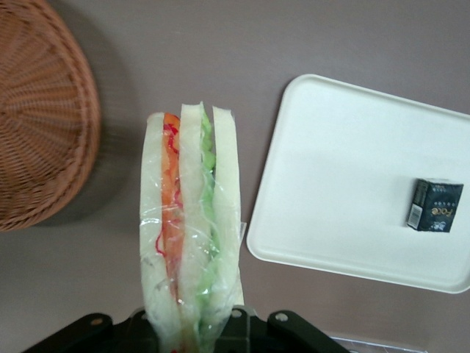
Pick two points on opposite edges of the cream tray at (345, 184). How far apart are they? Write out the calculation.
Real size: about 27.5 cm
Edge pixels: (356, 276), (388, 94)
Size in the image = sqrt((388 - 356)^2 + (276 - 94)^2) = 185 px
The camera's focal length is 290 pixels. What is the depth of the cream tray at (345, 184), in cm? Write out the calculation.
Distance = focal length * real size / size in the image = 290 * 27.5 / 185 = 43.1 cm
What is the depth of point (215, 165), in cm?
12.4
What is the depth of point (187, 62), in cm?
35.7
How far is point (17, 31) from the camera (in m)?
0.324
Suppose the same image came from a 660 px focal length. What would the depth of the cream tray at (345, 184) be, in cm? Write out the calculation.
Distance = focal length * real size / size in the image = 660 * 27.5 / 185 = 98.1 cm
